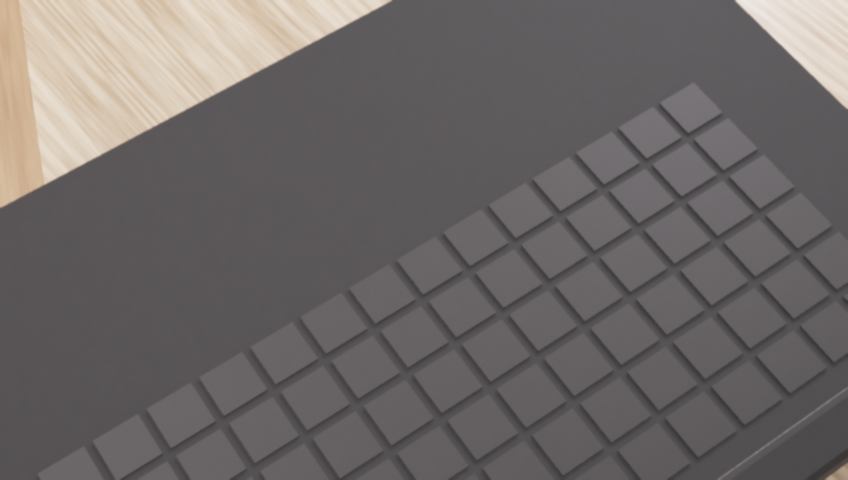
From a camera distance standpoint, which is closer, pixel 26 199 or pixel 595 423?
pixel 595 423

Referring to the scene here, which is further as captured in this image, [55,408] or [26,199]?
[26,199]

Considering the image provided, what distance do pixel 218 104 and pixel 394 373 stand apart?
0.408 ft

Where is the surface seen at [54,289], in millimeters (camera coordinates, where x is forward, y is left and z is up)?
(443, 123, -16)

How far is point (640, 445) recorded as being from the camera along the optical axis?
1.359ft

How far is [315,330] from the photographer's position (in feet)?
1.425

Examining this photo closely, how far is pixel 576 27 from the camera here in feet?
1.633

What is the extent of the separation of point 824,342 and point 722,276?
0.039 metres

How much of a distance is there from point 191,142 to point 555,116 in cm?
13.0

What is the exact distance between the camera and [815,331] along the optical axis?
0.434m

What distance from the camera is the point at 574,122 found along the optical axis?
0.476 meters

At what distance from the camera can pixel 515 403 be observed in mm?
421

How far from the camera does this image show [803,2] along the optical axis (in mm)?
521

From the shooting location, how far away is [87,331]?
1.428 ft

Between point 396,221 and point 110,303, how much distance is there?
99 millimetres

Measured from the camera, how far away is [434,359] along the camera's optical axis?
16.93 inches

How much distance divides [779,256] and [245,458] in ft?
0.619

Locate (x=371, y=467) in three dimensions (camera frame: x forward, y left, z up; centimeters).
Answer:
(41.2, 1.6, -7.0)

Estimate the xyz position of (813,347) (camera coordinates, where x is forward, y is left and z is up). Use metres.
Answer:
(0.432, -0.126, -0.035)

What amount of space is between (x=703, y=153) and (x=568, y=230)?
5.8cm
